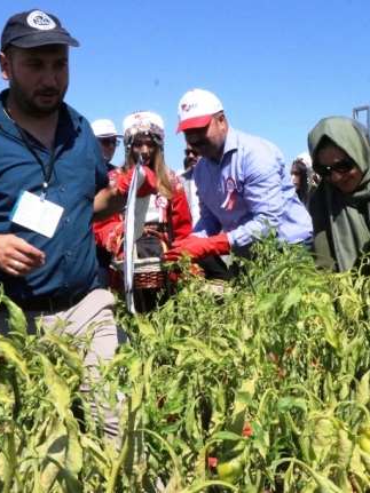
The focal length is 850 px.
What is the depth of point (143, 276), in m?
3.834
